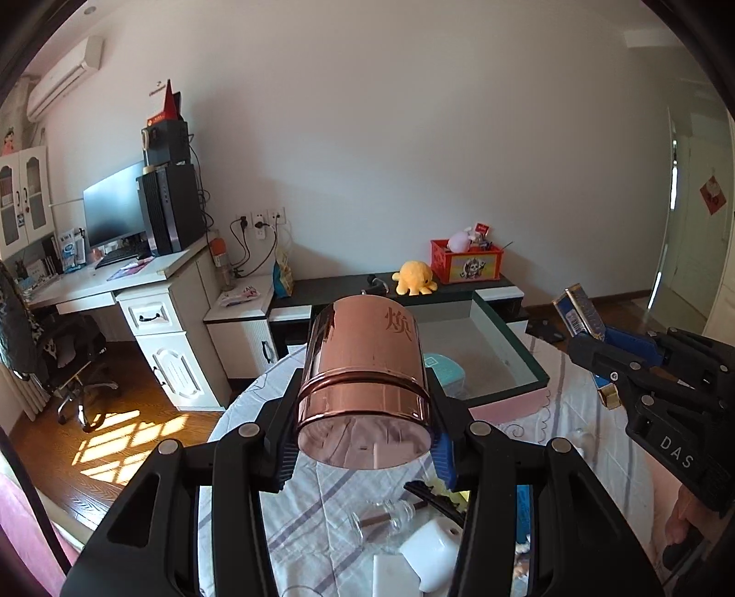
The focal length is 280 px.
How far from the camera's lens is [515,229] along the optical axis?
1.425m

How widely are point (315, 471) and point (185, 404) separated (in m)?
1.213

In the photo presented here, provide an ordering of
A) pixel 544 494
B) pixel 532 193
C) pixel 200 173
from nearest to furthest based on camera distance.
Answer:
1. pixel 544 494
2. pixel 200 173
3. pixel 532 193

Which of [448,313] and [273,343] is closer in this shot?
[448,313]

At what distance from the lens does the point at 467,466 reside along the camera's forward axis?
0.063 m

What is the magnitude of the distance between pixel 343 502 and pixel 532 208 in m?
1.705

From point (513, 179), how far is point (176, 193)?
1.651 m

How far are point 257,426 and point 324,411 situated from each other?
22mm

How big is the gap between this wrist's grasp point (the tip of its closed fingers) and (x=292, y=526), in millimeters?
190

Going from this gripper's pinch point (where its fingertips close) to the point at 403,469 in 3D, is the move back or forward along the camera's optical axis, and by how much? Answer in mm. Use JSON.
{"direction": "forward", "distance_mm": 118}

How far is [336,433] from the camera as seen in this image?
7.4 centimetres

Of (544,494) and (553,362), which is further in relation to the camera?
(553,362)

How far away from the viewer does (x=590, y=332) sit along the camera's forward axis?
0.121m

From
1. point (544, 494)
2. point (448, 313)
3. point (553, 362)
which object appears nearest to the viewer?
point (544, 494)

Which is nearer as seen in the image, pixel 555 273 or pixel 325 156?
pixel 325 156

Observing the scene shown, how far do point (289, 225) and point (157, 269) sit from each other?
0.668 metres

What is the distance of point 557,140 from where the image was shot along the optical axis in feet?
3.874

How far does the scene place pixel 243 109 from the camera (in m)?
1.013

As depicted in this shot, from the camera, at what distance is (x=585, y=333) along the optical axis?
4.84 inches

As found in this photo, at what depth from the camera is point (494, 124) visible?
114.5 centimetres

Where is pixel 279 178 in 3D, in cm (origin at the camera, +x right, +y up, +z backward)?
(-38.3, 57.8, -119.5)

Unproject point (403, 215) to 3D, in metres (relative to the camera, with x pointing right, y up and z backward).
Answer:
(0.205, 0.430, -1.338)

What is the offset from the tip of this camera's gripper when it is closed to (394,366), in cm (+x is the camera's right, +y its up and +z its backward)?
(1.0, 1.6, 5.0)

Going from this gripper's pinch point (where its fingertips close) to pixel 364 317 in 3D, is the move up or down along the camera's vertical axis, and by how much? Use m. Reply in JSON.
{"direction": "up", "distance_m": 0.030}

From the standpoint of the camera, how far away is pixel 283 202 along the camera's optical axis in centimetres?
124.9

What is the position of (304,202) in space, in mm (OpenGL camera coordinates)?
(-270, 474, -1261)

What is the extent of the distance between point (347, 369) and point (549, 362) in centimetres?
40.8
